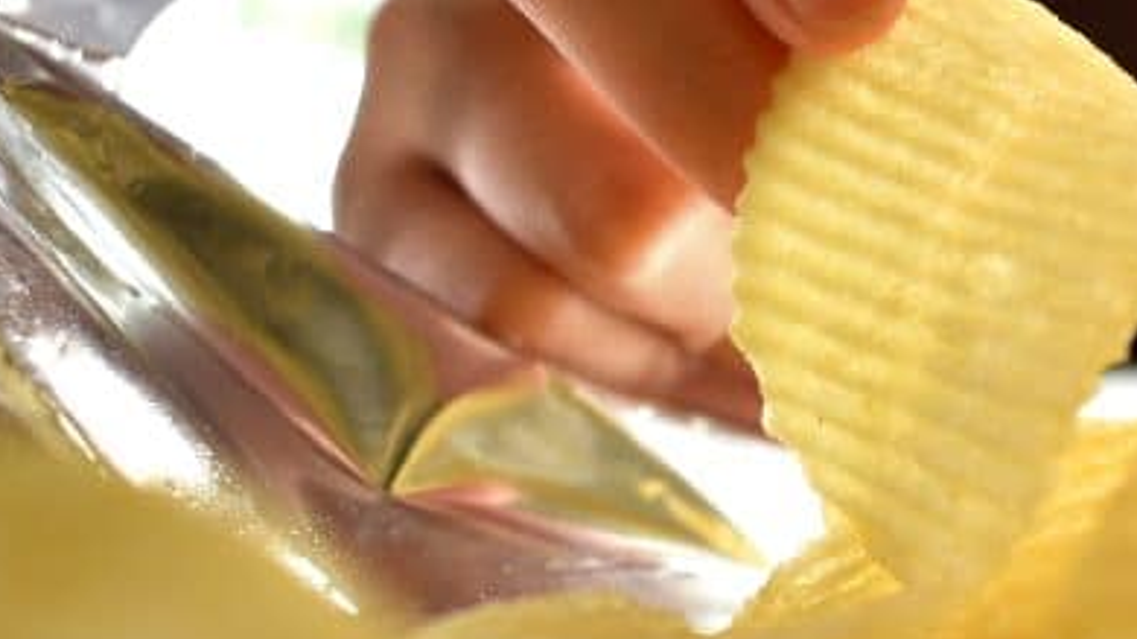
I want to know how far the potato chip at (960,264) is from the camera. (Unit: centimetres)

34.8 cm.

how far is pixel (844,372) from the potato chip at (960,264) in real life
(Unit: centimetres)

1.3 cm.

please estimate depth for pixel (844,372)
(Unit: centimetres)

34.9 cm.

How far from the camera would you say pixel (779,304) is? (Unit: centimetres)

35.6 cm.

